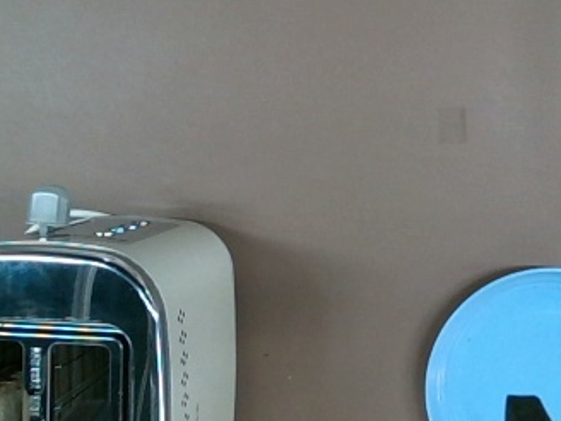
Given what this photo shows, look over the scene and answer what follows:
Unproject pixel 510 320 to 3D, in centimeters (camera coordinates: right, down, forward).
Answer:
(18.7, 9.0, 52.7)

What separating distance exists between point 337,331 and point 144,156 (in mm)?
219

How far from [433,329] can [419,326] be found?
0.012 m

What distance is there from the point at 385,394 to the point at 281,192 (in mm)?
190

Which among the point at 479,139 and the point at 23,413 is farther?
the point at 479,139

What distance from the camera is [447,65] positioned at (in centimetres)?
52.5

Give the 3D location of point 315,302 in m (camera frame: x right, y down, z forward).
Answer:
(0.031, 0.076, 0.562)

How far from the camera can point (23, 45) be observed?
0.583 metres

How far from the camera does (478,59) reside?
520mm

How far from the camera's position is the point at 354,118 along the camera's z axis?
0.542m

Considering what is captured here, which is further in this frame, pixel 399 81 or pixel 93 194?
pixel 93 194

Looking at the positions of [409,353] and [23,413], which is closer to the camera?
[23,413]

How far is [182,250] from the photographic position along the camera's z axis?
18.65 inches

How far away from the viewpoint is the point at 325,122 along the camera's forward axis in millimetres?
546

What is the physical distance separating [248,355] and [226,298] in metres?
0.075

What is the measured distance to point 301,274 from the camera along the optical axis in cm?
56.2

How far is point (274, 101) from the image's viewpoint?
0.552m
